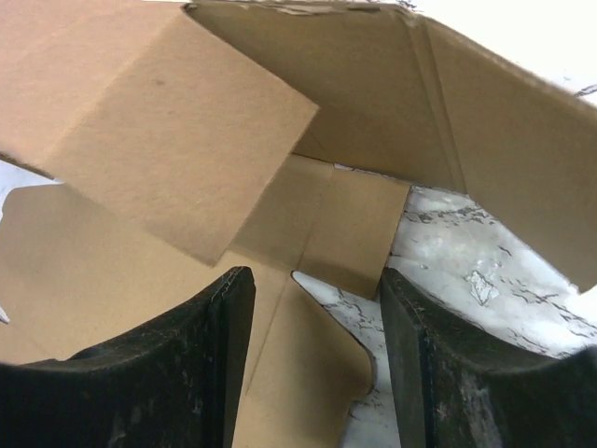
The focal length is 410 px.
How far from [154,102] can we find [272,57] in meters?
0.030

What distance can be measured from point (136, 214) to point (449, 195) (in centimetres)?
10.8

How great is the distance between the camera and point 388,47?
0.080 metres

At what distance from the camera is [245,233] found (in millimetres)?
185

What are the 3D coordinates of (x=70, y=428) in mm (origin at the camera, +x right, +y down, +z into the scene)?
(-28, 26, 52)

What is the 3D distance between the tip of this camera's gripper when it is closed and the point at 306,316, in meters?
0.023

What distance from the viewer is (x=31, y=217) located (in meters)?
0.267

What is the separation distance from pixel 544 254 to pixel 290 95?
9.2 cm

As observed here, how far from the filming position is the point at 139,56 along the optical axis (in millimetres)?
92

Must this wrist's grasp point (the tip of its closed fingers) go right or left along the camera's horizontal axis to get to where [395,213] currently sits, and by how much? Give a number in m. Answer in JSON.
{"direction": "right", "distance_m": 0.031}

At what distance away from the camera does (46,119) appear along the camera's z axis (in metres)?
0.092

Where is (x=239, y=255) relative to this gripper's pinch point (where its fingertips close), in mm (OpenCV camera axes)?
(-33, -6, 35)

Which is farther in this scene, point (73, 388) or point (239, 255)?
point (239, 255)

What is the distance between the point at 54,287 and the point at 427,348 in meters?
0.235

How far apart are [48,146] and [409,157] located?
0.321 feet

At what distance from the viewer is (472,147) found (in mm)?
99

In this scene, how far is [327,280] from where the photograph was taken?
16.2 cm

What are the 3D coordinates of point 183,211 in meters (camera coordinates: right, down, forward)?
(-0.024, -0.003, 0.089)

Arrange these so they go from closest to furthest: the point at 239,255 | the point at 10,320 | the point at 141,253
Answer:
the point at 239,255
the point at 141,253
the point at 10,320

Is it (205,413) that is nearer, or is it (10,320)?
(205,413)

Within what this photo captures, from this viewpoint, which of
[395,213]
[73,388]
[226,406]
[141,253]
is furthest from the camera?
[141,253]

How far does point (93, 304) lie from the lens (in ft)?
0.731

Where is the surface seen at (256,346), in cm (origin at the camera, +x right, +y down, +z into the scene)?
(-1.7, 5.1, 17.1)

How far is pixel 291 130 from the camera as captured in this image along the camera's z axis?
0.102 metres

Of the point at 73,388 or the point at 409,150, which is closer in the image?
the point at 73,388

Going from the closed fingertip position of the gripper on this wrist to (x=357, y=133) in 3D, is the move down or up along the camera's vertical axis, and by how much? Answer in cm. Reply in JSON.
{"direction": "up", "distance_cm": 4.9}

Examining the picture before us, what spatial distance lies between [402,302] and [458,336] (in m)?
0.023
